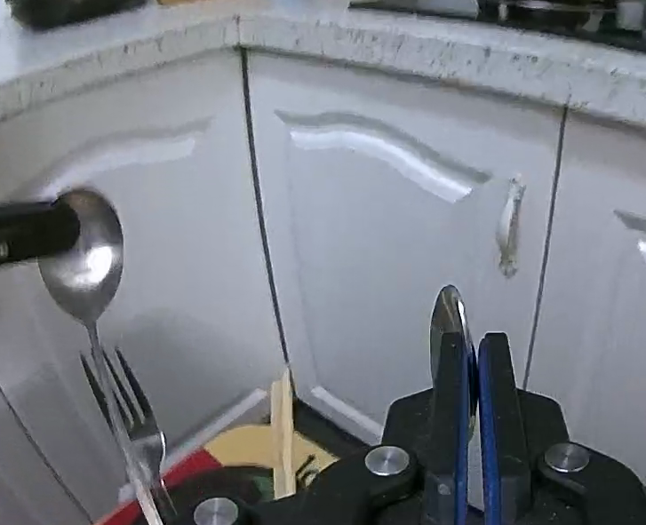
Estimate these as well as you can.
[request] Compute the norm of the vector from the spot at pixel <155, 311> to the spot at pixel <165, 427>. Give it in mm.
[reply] 214 millimetres
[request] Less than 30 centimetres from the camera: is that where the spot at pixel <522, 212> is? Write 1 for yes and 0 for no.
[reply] 0
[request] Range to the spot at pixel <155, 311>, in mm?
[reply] 764 millimetres
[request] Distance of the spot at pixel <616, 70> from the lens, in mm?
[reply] 348 millimetres
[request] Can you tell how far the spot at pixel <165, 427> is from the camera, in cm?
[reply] 84.8 centimetres
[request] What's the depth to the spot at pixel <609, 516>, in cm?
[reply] 6.3 centimetres
